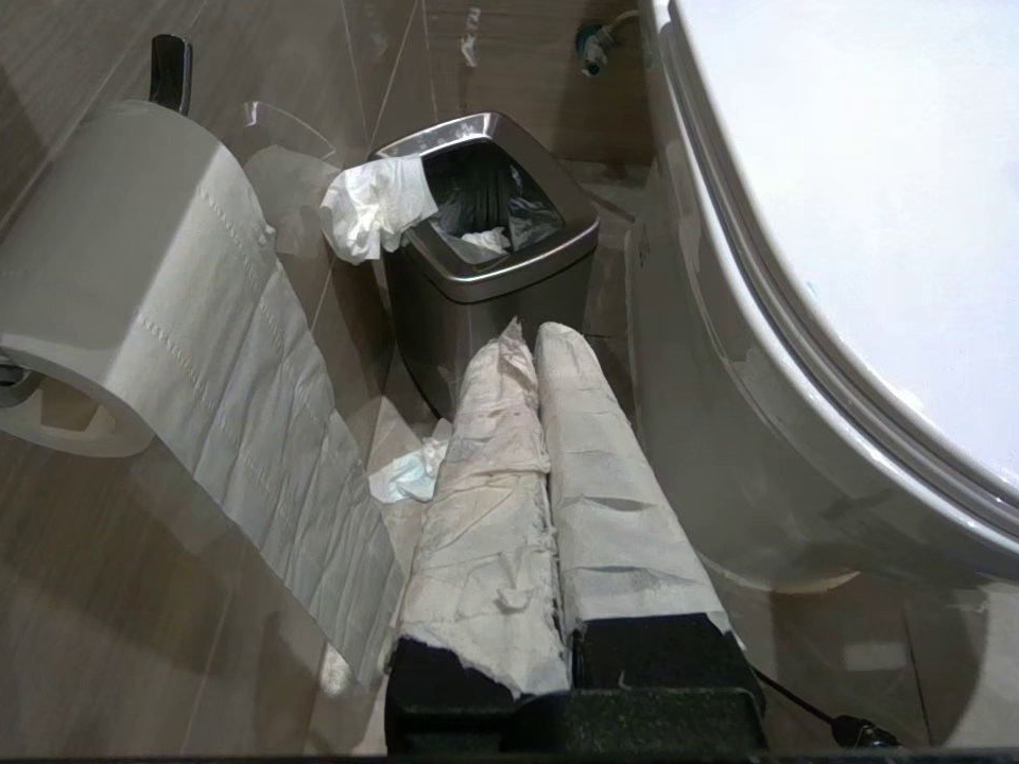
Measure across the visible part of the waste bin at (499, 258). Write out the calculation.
True size ≈ 22.8 cm
Edges: (388, 282), (597, 238)
Size in pixels = √((597 − 388)² + (282 − 238)²) = 214 px
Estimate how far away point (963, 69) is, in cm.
48.3
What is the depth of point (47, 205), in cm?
21.7
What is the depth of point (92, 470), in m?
0.341
